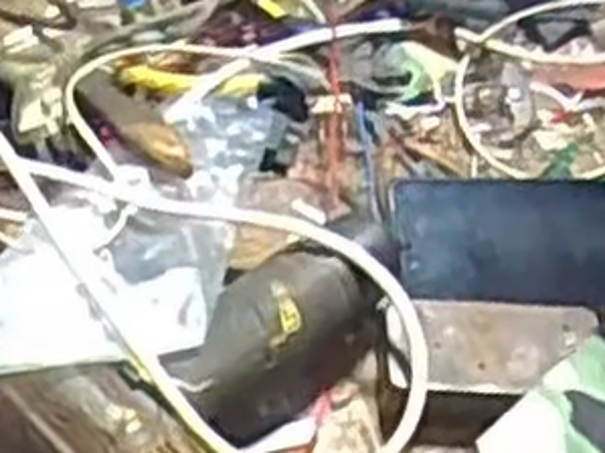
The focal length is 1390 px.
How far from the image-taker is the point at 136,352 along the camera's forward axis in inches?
24.09

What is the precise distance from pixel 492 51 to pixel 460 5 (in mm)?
33

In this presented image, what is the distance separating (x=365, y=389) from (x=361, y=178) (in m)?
0.135

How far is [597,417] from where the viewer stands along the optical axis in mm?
509

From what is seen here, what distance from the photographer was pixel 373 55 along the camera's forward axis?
0.802 metres

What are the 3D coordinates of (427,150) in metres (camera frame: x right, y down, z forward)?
(0.069, -0.042, 0.776)

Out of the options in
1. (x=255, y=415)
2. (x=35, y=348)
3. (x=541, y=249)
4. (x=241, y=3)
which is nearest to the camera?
(x=35, y=348)

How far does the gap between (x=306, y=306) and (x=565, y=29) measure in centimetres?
30.1

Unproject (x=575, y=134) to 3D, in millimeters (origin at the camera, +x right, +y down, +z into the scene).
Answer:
(152, -51, 790)

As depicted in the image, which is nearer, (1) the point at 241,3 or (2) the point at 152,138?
(2) the point at 152,138

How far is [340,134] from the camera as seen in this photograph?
0.772 meters

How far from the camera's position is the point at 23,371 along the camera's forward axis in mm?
588

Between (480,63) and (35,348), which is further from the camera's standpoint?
(480,63)

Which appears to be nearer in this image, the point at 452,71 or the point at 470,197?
the point at 470,197

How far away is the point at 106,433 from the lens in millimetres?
589

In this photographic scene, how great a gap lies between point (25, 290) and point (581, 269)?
28.8 centimetres

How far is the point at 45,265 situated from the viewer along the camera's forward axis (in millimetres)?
624

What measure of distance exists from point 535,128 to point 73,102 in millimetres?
260

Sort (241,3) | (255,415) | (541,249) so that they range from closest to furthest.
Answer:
1. (255,415)
2. (541,249)
3. (241,3)

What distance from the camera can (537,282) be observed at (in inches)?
28.25

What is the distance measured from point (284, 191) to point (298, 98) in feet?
0.189

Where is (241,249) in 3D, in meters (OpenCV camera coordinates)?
(-0.030, 0.012, 0.697)

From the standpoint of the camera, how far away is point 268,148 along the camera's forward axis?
2.422 ft
